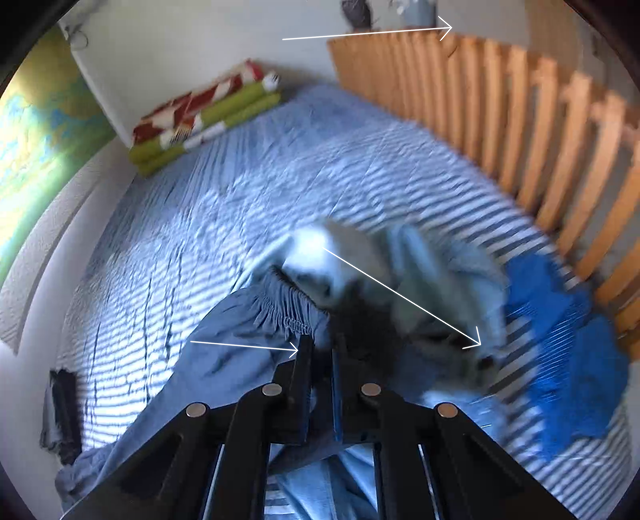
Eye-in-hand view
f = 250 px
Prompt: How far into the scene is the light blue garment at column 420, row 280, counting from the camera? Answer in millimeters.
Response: 247 millimeters

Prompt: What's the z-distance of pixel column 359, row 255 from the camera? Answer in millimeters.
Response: 251 millimeters

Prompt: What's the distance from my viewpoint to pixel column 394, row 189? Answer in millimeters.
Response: 380 millimeters

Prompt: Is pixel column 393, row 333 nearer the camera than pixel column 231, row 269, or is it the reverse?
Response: pixel column 393, row 333

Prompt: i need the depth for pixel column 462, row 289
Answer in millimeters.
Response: 236 millimeters

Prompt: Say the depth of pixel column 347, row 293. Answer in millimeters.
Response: 228 millimeters

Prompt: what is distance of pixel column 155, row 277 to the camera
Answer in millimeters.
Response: 452 millimeters

